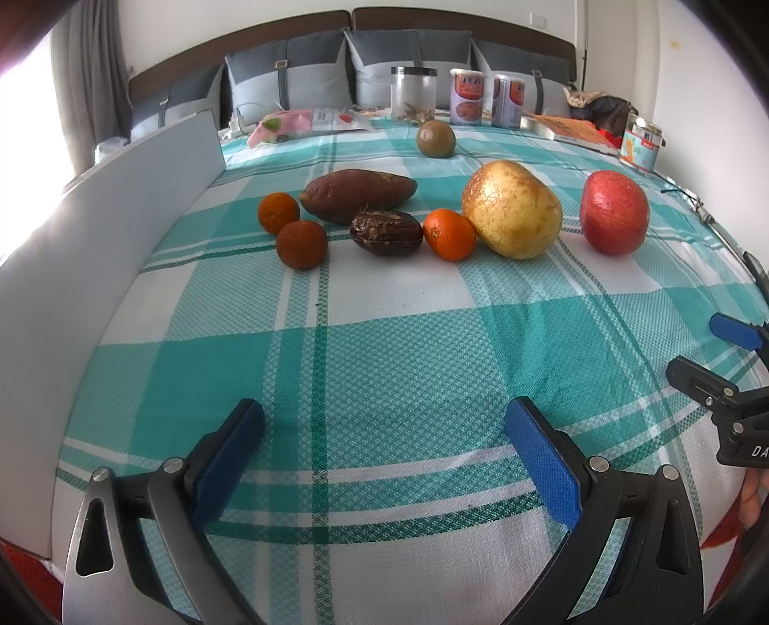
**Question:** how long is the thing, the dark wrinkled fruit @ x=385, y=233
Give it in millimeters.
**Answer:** 43 mm

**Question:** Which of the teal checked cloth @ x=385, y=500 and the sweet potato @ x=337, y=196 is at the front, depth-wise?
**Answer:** the teal checked cloth

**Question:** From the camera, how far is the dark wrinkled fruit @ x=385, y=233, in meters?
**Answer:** 0.167 m

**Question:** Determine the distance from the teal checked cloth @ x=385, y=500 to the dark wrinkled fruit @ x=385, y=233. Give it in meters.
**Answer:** 0.136 m

